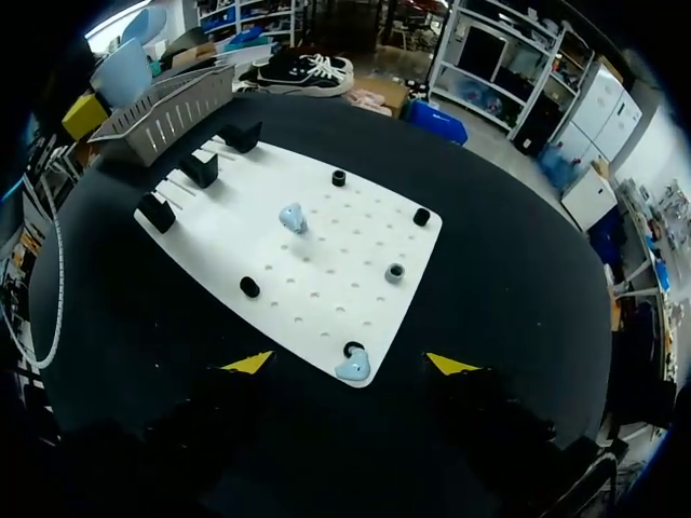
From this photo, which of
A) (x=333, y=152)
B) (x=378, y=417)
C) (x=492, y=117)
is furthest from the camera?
(x=492, y=117)

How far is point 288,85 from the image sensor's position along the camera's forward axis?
48.5 centimetres

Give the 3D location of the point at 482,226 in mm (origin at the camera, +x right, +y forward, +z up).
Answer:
(138, 207, 47)

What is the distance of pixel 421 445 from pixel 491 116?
312.6 cm

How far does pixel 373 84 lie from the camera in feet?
2.889

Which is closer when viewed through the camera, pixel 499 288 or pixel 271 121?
pixel 499 288

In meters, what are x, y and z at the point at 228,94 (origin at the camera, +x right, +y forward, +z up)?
(-0.228, 0.283, 0.331)

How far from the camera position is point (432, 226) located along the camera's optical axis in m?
0.187

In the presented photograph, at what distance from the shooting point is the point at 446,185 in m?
0.227

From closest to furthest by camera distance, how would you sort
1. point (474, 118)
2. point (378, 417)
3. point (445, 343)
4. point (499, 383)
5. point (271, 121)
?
point (499, 383), point (378, 417), point (445, 343), point (271, 121), point (474, 118)

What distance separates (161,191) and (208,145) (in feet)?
0.285

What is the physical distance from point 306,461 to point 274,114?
40.2 centimetres

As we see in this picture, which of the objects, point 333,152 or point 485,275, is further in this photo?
point 333,152

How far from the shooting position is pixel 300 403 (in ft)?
0.421

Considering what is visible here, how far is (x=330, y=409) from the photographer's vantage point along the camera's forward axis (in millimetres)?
128

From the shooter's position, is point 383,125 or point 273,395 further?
point 383,125

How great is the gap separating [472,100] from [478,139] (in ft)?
2.469

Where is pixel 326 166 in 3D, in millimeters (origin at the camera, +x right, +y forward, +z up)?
(-23, 207, 103)

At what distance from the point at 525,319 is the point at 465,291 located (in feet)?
0.249

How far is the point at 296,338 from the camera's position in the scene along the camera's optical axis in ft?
0.458

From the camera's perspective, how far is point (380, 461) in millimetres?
114

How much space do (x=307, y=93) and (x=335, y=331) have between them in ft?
2.261

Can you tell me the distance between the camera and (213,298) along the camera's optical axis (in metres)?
0.150
